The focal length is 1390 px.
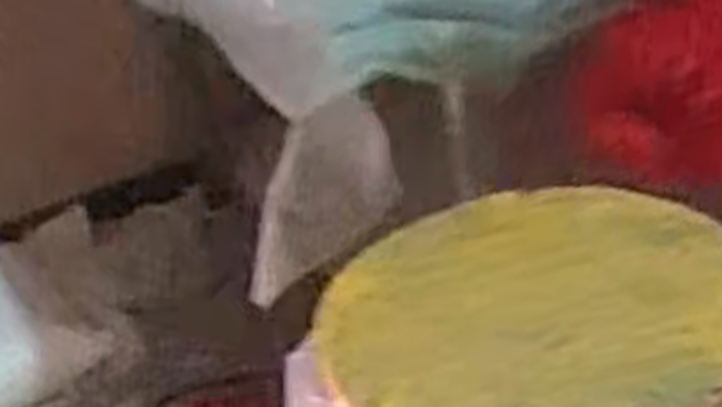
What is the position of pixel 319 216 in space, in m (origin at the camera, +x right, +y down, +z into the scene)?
(-0.041, 0.014, 1.402)

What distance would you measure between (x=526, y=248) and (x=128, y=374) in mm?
959

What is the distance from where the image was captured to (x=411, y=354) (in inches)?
47.93

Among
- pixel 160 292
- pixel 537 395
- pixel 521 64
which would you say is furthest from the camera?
pixel 160 292

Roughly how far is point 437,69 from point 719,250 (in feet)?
1.136

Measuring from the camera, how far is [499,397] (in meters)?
1.123

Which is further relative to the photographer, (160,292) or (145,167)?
(145,167)

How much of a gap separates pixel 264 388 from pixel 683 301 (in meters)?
0.980

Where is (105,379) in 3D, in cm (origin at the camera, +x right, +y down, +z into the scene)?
(-37.9, 26.2, 207.3)

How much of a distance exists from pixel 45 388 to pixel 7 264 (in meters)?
0.265

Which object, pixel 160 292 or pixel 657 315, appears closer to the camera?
pixel 657 315

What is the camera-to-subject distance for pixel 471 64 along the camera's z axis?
1393mm

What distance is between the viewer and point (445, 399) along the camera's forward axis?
1167mm

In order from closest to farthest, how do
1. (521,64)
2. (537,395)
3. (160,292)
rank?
1. (537,395)
2. (521,64)
3. (160,292)

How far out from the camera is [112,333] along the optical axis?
2164 millimetres

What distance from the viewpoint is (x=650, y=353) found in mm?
1139

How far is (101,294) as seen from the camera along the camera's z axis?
2.253 metres

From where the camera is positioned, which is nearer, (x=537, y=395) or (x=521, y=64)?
(x=537, y=395)

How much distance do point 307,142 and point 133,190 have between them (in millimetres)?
1434

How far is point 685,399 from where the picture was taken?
3.598ft

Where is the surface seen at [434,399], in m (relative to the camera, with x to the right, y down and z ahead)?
(0.063, 0.167, 1.172)

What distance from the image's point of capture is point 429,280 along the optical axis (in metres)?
1.314

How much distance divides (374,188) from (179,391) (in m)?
0.827
